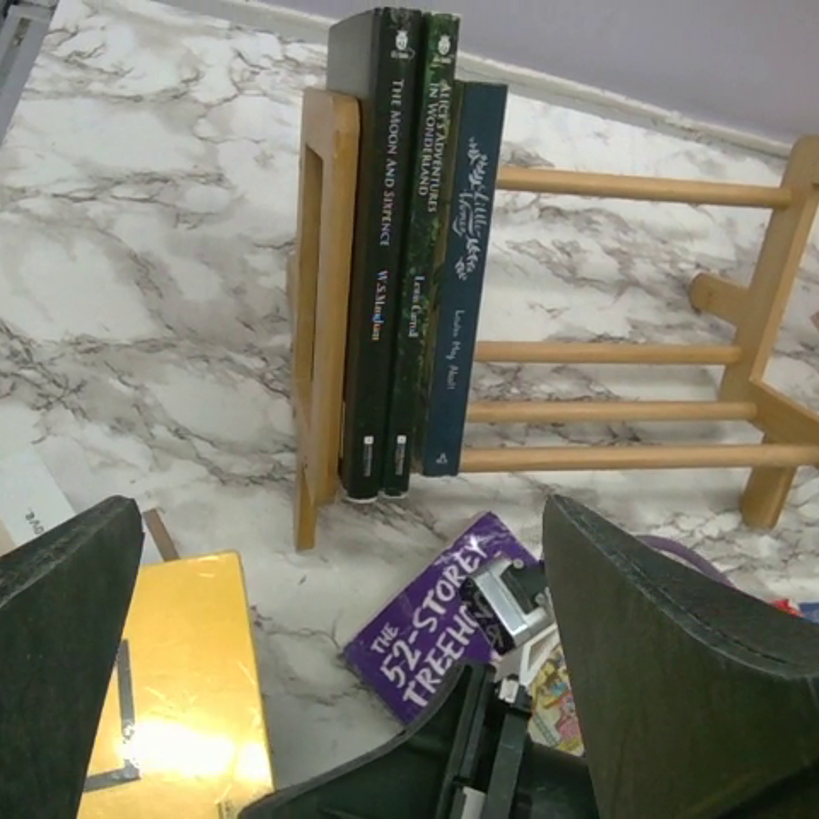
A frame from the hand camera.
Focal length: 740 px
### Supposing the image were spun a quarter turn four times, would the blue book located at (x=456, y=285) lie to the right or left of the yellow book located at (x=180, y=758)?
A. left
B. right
B

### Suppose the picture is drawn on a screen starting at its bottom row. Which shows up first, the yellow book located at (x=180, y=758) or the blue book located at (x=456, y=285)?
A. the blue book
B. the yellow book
B

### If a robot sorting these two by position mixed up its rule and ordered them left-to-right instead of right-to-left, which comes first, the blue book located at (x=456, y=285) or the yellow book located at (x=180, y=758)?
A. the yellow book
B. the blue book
A

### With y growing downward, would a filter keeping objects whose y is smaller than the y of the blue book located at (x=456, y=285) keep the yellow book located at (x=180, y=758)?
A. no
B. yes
A

